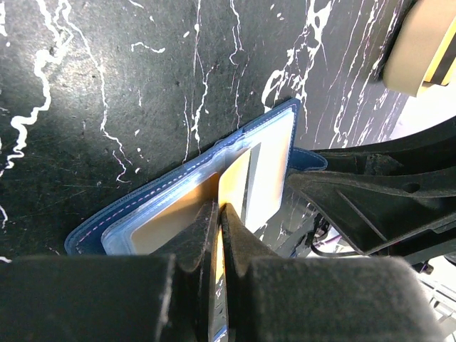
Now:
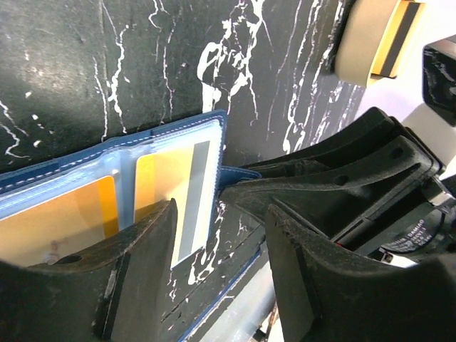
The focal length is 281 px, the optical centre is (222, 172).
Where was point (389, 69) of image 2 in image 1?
[441, 77]
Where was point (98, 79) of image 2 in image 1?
[186, 114]
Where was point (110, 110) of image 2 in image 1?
[192, 138]
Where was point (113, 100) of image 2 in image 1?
[195, 130]
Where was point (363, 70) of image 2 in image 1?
[416, 78]
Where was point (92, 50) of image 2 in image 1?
[185, 90]
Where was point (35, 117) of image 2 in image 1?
[138, 149]
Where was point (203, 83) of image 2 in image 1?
[265, 106]
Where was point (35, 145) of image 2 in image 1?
[136, 172]
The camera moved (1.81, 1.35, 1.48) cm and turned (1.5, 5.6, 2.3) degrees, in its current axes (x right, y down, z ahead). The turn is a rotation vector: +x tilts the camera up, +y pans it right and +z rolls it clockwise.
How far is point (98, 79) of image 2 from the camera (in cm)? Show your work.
Match in image 1: (186, 114)
Lens distortion: small
Corrected for the turn = (186, 114) rotated by (-1.5, -5.6, -2.3) degrees = (156, 123)
Parallax in x = 156 − 98 = 58 px
Pixels from centre = 156 − 222 = -66 px
Depth = (focal length × move right − pixels from centre × move ahead) ÷ parallax = (281 × 1.81 − (-66) × 1.48) ÷ 58 = (508.61 − (-97.68)) ÷ 58 = 606.29 ÷ 58 = 10.5 cm
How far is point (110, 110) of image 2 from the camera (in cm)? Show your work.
Match in image 1: (192, 138)
Lens distortion: small
Corrected for the turn = (192, 138) rotated by (-1.5, -5.6, -2.3) degrees = (163, 147)
Parallax in x = 163 − 110 = 53 px
Pixels from centre = 163 − 222 = -59 px
Depth = (focal length × move right − pixels from centre × move ahead) ÷ parallax = (281 × 1.81 − (-59) × 1.48) ÷ 53 = (508.61 − (-87.32)) ÷ 53 = 595.93 ÷ 53 = 11.2 cm
